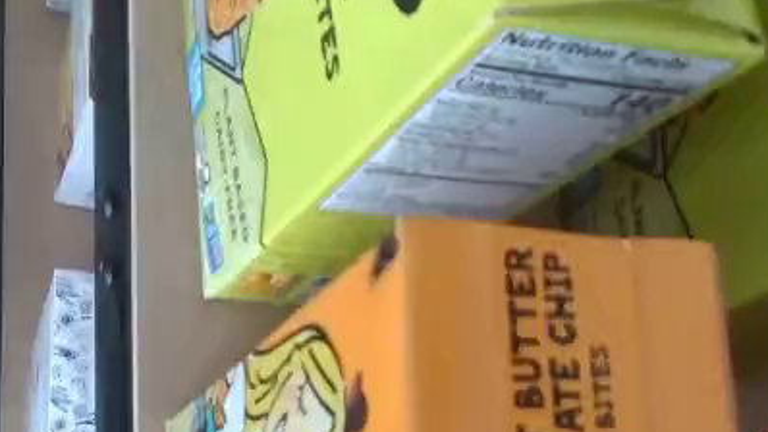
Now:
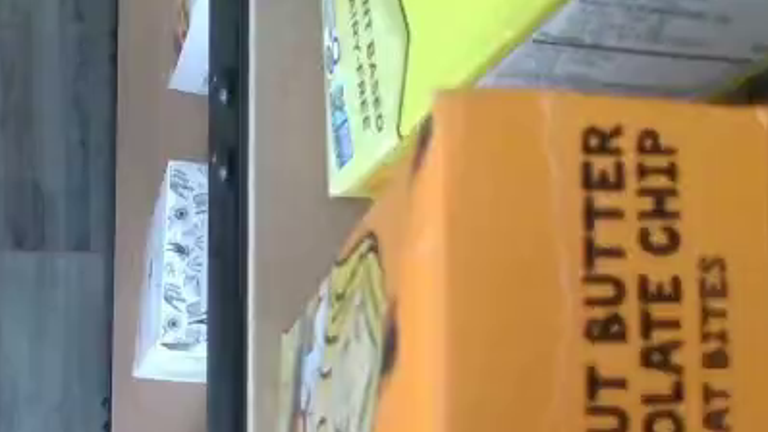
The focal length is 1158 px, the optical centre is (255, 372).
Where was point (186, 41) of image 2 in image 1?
[70, 158]
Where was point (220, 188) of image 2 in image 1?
[106, 292]
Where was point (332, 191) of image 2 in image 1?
[206, 294]
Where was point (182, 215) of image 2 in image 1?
[68, 320]
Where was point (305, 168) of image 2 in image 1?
[181, 275]
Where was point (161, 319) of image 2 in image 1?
[48, 420]
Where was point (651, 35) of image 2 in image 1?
[458, 166]
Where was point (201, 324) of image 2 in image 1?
[88, 423]
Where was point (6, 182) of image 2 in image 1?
out of view
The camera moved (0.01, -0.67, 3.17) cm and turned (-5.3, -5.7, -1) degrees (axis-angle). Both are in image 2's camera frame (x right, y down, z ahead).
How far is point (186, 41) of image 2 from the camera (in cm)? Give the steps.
In image 1: (70, 158)
Lens distortion: small
Without the rotation = (70, 158) rotated by (5.3, 5.7, 1) degrees = (189, 46)
Shift in y = 46 - 41 = 5 px, too small to triangulate
Depth by eye ~ 83.8 cm
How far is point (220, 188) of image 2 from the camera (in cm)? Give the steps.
In image 1: (106, 292)
Lens distortion: small
Without the rotation = (106, 292) rotated by (5.3, 5.7, 1) degrees = (223, 183)
Shift in y = 183 - 188 = -5 px, too small to triangulate
Depth by eye ~ 29.6 cm
